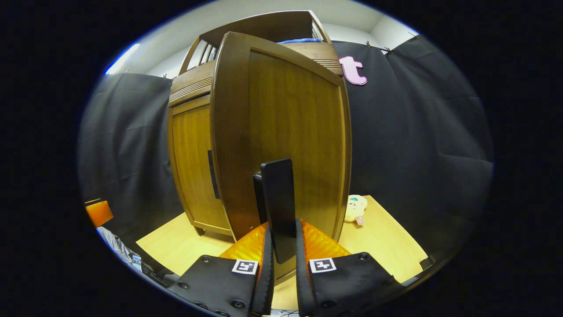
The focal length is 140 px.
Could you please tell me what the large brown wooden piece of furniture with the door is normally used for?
Storing things

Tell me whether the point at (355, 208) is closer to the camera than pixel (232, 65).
no

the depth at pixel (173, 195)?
890 mm

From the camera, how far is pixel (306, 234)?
112 mm

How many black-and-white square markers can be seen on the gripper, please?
Two markers

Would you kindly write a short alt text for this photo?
A fisheye view of a robotic gripper in front of a wooden cupboard with its door open, against black curtains.

